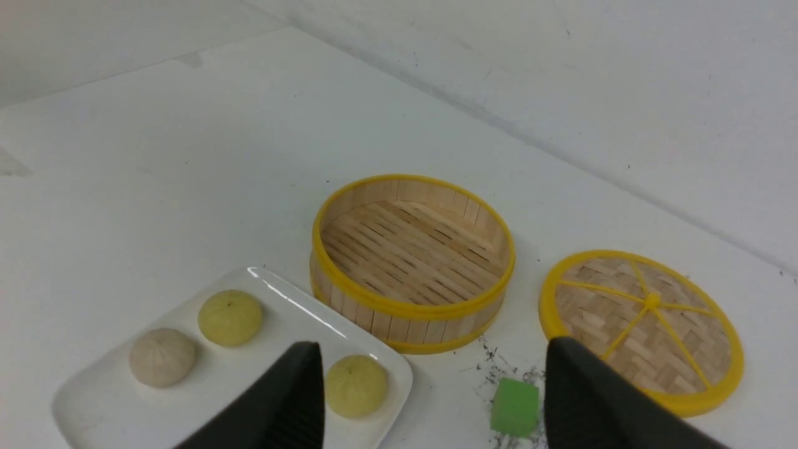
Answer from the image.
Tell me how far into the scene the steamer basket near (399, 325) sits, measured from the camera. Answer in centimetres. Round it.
55
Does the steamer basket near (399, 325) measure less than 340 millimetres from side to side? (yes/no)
yes
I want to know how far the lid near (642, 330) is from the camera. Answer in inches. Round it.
23
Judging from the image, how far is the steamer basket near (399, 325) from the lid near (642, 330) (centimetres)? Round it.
26
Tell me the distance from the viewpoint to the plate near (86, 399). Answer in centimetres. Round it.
48
